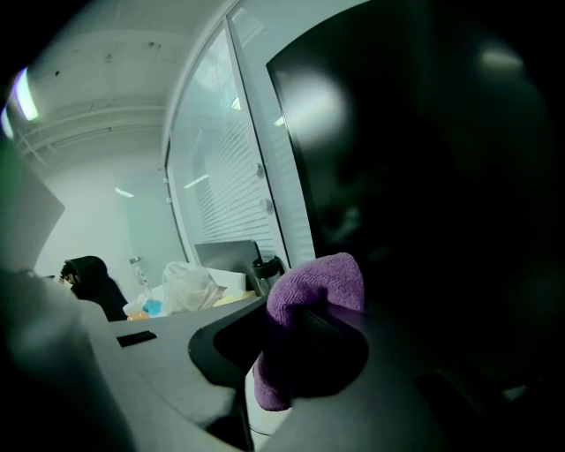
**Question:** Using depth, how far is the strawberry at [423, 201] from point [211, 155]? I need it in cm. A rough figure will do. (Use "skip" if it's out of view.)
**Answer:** skip

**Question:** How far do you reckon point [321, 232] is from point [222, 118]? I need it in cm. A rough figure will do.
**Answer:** 55

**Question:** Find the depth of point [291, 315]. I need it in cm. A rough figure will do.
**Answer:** 8

